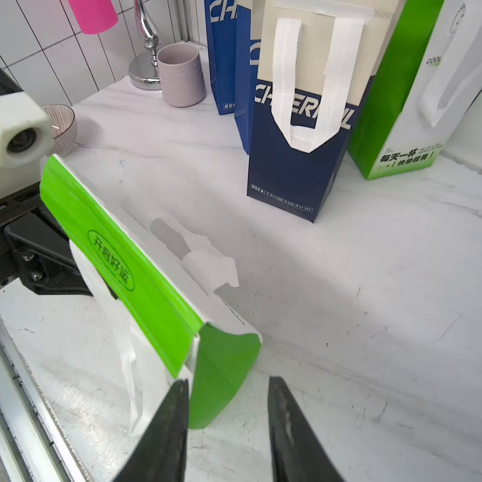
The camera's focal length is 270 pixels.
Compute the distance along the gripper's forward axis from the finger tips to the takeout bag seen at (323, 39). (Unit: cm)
25.0 cm
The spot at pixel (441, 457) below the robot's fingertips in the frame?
Yes
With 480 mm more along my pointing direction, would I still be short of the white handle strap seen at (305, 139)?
No
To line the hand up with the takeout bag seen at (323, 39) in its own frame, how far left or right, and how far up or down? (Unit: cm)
Right by 9.1 cm, up by 13.4 cm
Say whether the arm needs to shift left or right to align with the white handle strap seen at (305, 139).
Right
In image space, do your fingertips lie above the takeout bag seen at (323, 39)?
No
